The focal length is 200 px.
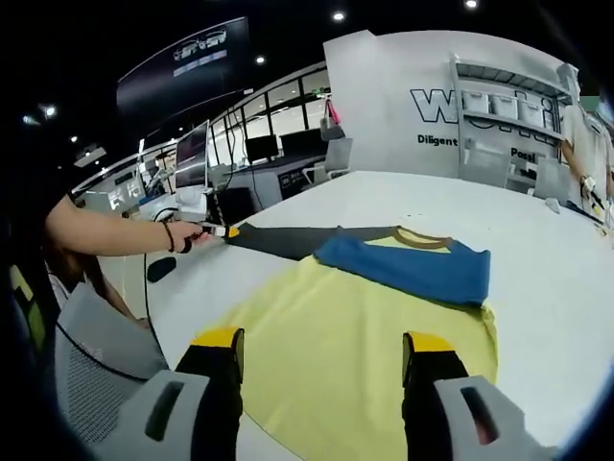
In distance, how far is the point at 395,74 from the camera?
1.795 metres

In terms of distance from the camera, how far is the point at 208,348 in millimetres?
79

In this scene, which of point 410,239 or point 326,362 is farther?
point 410,239

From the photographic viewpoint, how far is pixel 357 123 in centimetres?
237.4

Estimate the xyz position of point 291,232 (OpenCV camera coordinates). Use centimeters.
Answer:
(-7.0, -2.0, 49.7)

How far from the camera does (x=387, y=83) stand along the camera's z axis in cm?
191.9

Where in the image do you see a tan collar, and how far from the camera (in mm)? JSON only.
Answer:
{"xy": [423, 238], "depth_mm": 384}

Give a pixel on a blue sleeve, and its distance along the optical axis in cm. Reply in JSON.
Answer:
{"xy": [408, 269], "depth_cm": 30.6}

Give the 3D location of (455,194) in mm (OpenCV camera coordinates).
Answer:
(503, -173, 617)

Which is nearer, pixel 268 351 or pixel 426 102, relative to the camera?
pixel 268 351

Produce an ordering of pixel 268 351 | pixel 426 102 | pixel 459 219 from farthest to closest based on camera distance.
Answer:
1. pixel 426 102
2. pixel 459 219
3. pixel 268 351

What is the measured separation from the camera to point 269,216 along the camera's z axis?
0.638 meters

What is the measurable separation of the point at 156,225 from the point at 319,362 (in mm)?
357

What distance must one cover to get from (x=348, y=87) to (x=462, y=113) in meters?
1.572

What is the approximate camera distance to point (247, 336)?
23.5 cm

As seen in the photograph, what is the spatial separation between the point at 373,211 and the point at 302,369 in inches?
18.11

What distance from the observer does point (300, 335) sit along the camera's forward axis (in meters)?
0.232

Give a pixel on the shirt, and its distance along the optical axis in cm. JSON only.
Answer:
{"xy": [356, 337], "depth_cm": 21.8}

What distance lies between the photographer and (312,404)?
0.494ft

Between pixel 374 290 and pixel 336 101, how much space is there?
285.3cm
